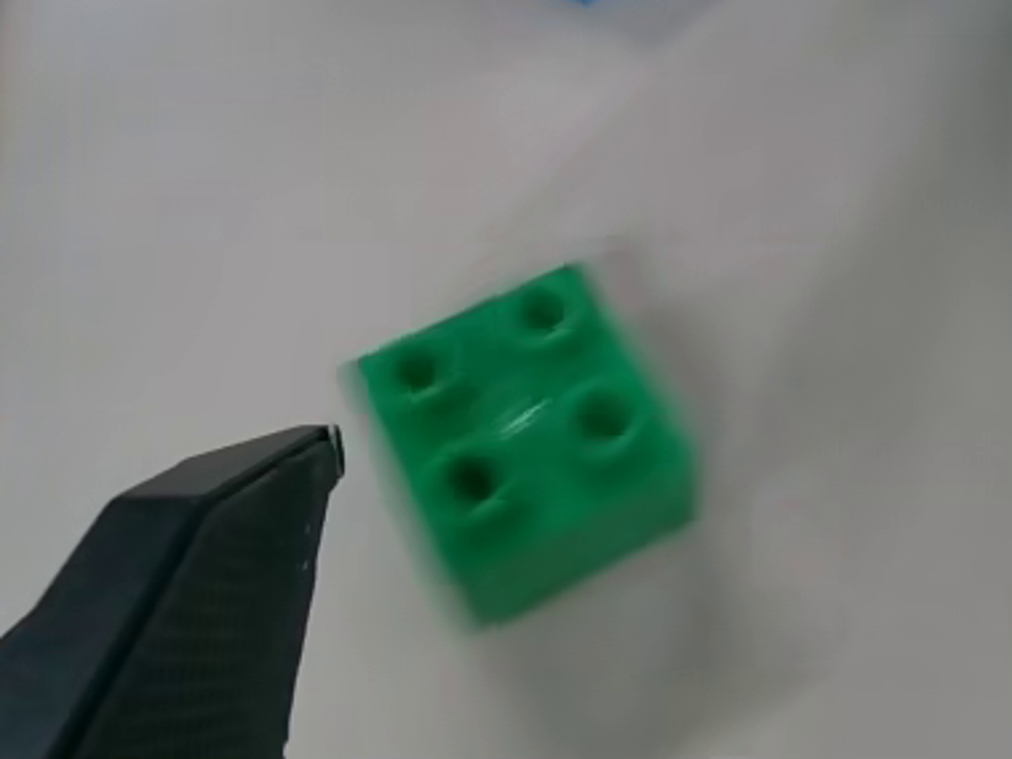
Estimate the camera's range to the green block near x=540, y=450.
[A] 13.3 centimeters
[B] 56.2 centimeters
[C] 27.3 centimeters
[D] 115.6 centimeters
A
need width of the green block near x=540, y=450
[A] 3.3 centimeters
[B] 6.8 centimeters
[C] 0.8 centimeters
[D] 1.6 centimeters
A
